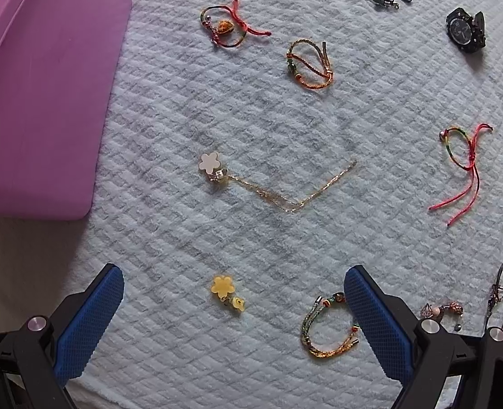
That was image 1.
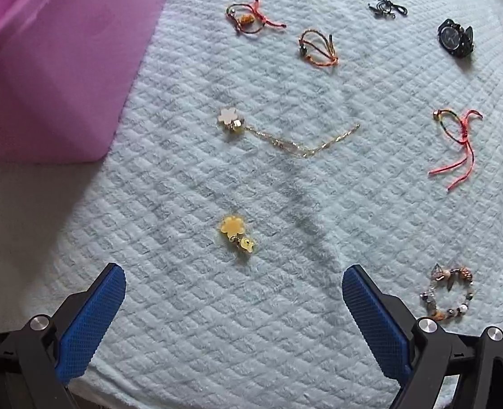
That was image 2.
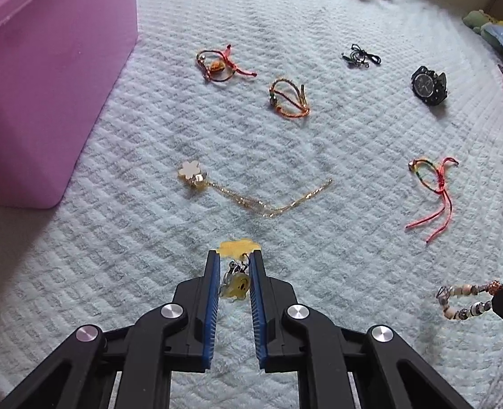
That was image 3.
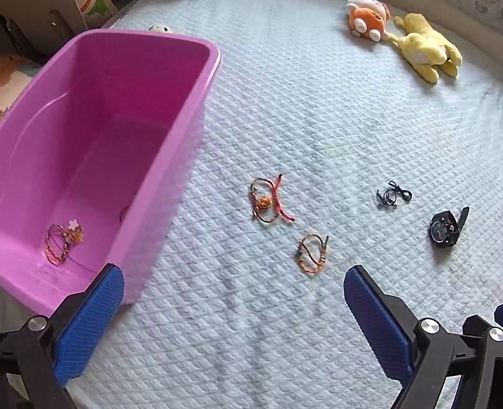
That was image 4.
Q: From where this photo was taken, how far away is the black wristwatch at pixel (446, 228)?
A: 404 millimetres.
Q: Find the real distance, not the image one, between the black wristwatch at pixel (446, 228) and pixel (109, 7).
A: 1101 millimetres.
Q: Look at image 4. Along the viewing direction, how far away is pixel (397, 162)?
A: 486 millimetres.
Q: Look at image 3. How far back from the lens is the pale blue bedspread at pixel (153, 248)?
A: 210 millimetres.
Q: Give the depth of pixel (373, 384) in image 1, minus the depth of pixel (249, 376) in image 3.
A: 42 millimetres.
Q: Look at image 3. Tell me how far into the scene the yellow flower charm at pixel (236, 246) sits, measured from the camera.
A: 129 millimetres.
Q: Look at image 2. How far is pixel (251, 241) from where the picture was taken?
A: 227 millimetres.
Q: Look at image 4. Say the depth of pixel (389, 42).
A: 658 millimetres.
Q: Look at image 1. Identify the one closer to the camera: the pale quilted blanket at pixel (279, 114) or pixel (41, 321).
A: Pixel (41, 321).
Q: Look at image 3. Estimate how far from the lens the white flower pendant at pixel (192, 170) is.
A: 244 millimetres.
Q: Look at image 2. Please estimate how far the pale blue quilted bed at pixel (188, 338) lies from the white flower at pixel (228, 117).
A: 208 millimetres.
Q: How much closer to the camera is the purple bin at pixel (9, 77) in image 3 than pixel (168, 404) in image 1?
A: 116 millimetres.
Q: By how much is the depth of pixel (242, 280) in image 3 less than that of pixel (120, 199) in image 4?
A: 283 millimetres.
